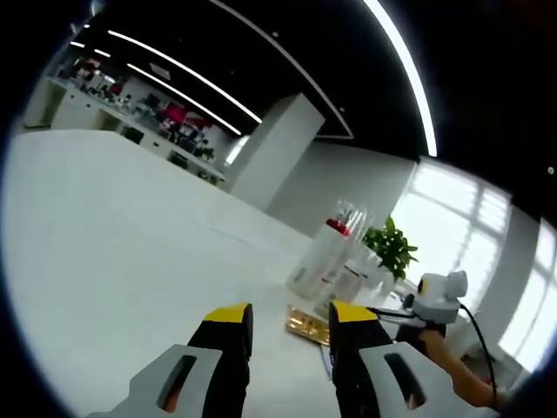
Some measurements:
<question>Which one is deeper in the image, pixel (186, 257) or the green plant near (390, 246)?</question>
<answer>the green plant near (390, 246)</answer>
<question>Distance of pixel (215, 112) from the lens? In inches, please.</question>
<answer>roughly 171.0 in</answer>
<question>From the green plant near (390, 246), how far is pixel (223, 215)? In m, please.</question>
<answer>roughly 0.790 m</answer>
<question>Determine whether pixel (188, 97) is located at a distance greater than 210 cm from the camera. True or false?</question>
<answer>true</answer>
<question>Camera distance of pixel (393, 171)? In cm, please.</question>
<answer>roughly 247.5 cm</answer>
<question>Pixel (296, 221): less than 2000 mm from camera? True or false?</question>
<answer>false</answer>
